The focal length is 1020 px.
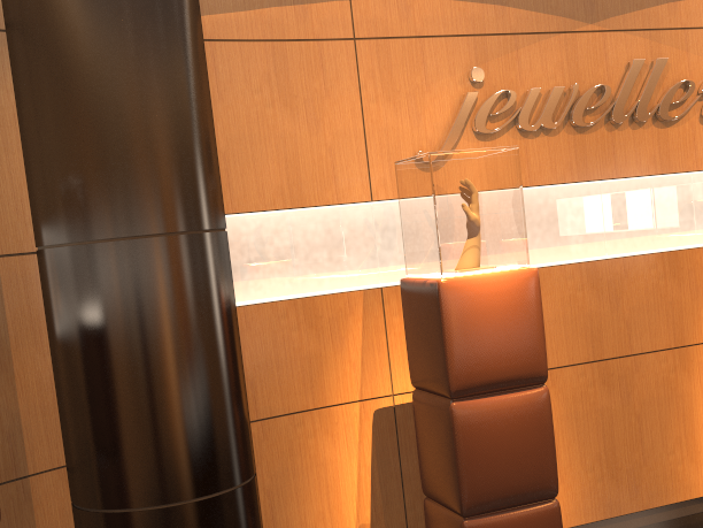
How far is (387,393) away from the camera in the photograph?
4806mm

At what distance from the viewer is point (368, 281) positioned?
15.7 ft

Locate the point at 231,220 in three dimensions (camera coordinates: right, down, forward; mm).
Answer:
(-521, -188, 4521)

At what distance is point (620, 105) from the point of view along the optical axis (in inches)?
202

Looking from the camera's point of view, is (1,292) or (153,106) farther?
(1,292)

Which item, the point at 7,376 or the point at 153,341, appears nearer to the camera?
the point at 153,341

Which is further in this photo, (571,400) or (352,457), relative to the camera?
(571,400)

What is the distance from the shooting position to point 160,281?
319cm

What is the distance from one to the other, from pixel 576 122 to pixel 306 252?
153 cm

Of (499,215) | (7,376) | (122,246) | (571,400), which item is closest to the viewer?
(122,246)

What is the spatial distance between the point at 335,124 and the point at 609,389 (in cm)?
195

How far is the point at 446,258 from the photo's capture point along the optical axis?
4.06 meters

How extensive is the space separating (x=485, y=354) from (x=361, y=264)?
3.07 ft

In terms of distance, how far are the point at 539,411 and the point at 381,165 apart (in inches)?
55.3

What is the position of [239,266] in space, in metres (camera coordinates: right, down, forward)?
(-0.49, 0.01, 4.53)

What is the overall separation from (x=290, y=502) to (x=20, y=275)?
156 centimetres

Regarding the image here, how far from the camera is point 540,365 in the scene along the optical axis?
13.6ft

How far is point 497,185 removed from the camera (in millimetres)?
4129

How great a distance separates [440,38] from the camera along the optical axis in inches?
193

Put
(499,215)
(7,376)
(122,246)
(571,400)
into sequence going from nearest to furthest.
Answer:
(122,246)
(7,376)
(499,215)
(571,400)

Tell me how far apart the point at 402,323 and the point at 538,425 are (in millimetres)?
950

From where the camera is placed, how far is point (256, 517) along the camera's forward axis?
3436 mm

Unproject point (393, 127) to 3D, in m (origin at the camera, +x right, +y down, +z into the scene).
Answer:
(0.20, -0.64, 4.82)
